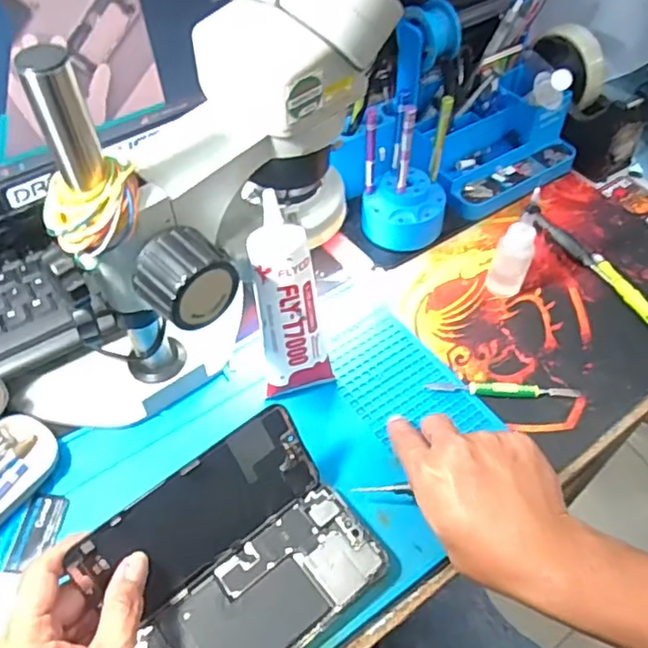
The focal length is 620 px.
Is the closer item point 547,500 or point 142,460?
point 547,500

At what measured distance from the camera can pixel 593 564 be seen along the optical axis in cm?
32.7

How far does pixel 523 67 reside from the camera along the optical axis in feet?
2.09

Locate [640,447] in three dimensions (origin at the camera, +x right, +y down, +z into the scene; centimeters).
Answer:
(61.8, 24.1, 120.3)

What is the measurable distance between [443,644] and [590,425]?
228 millimetres

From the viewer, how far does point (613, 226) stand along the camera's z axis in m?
0.60

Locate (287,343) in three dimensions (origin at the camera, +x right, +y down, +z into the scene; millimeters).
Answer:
(-26, 14, 439)

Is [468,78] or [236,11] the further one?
[468,78]

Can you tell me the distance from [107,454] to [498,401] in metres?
0.30

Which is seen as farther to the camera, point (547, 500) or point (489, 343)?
point (489, 343)

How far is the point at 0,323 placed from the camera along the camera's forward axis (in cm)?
46.4

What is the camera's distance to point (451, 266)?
0.57 meters

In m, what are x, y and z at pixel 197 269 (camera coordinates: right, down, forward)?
(-0.070, -0.030, 0.342)

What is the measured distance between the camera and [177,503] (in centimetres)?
37.8

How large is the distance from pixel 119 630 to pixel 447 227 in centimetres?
43.3

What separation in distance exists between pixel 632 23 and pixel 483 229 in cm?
28.3

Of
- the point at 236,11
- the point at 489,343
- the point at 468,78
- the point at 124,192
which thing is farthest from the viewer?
the point at 468,78

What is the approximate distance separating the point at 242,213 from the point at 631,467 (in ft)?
3.50

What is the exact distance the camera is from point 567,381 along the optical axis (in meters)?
0.50

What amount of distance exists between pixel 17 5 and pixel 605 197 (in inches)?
21.34

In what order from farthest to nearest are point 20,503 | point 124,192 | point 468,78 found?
1. point 468,78
2. point 20,503
3. point 124,192

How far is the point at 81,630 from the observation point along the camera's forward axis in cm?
36.1

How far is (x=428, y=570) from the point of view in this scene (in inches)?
16.08
